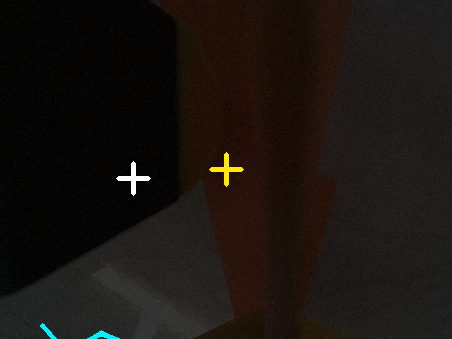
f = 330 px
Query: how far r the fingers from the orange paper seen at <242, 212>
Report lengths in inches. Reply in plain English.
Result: My estimate: 2.1 in.
